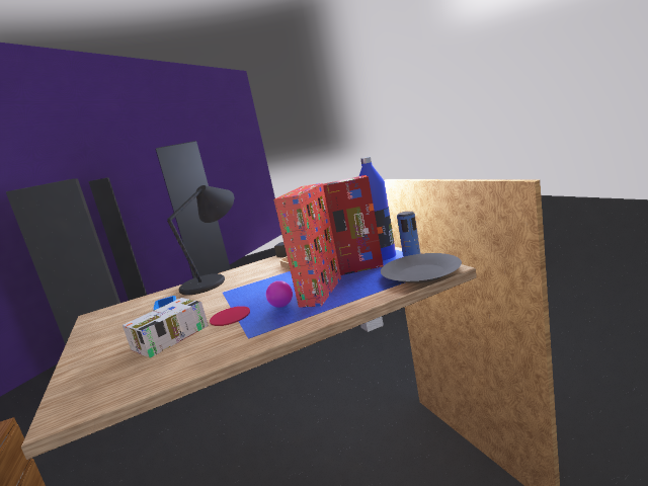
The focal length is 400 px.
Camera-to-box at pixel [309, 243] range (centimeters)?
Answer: 95.1 cm
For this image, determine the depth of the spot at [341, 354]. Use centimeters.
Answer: 255.4 cm
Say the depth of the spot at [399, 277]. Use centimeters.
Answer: 105.6 cm
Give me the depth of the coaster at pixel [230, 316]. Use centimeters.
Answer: 102.9 cm
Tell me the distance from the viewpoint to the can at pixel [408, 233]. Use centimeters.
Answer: 118.1 cm
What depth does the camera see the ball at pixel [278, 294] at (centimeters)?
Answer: 99.5 cm
